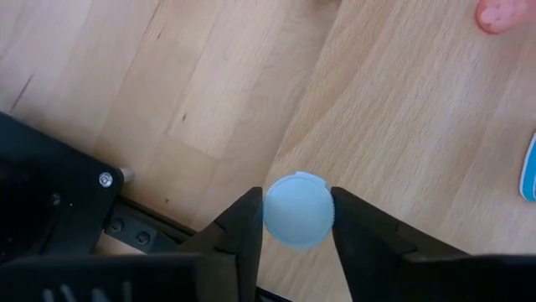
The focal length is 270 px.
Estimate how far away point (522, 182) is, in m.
0.16
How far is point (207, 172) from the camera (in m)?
0.21
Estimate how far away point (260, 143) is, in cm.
20.5
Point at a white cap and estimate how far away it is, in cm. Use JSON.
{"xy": [298, 209], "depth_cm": 10.3}
